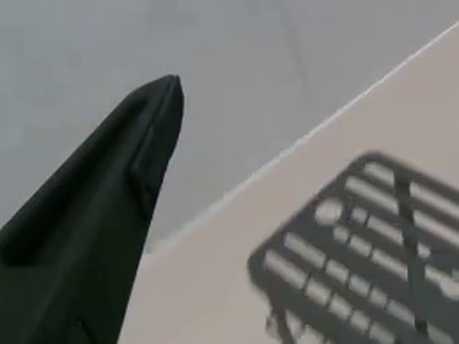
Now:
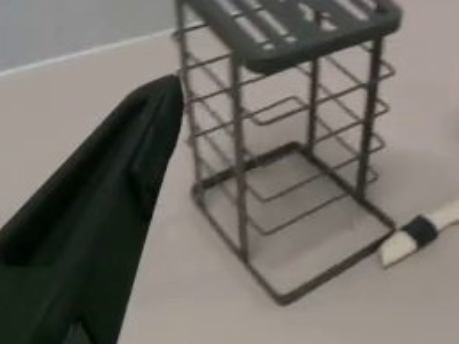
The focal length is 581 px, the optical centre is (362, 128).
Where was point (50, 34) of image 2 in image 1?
hidden
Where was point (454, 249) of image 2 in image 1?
out of view
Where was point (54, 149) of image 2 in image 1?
out of view
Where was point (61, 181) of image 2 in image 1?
on the gripper
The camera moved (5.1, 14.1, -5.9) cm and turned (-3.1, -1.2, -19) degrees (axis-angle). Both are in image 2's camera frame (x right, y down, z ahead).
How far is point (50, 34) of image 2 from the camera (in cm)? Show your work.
Match in image 1: hidden, so can't triangulate
Estimated depth ≈ 69.2 cm
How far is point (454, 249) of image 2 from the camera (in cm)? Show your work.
Match in image 1: out of view, so can't triangulate
Estimated depth ≈ 48.1 cm
